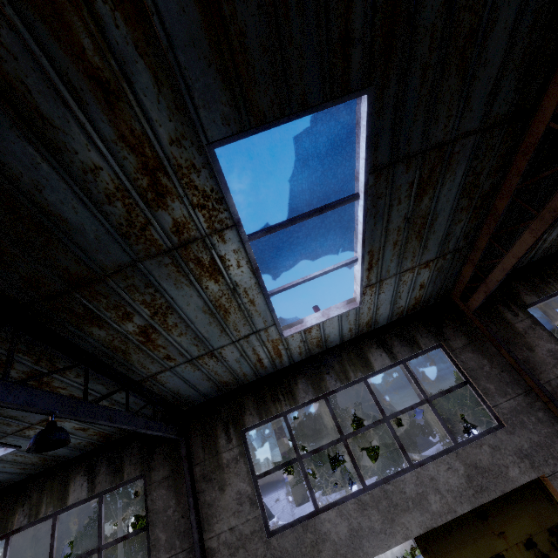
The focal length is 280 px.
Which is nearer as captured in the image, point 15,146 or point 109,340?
point 15,146

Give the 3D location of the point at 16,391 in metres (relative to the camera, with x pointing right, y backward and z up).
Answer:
(-3.05, -3.23, -1.31)

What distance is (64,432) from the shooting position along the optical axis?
3.46 m

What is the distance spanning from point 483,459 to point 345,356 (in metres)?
3.42

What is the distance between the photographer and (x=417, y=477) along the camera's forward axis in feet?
19.1

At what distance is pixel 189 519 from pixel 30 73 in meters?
7.82

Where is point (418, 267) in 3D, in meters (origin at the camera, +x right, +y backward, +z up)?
(3.13, -6.23, 0.26)

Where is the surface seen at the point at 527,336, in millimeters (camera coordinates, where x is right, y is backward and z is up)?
(6228, -6980, -1429)

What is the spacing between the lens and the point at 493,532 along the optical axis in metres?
5.35

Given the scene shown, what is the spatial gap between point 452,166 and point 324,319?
12.3 feet

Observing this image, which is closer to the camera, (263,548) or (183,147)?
(183,147)

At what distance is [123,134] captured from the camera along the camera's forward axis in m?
2.72

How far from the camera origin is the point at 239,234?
3992 mm

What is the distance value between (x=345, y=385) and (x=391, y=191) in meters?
4.89

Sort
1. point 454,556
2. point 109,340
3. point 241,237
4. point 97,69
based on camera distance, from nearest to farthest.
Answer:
point 97,69 < point 241,237 < point 109,340 < point 454,556

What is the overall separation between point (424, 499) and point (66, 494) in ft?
26.5

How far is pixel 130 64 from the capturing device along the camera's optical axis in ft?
7.84

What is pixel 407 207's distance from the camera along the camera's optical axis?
477 cm

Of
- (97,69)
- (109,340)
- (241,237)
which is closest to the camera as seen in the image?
(97,69)

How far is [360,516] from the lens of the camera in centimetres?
562

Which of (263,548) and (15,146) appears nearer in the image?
(15,146)

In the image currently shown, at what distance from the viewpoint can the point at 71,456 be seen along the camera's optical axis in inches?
278

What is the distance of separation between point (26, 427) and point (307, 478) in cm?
586
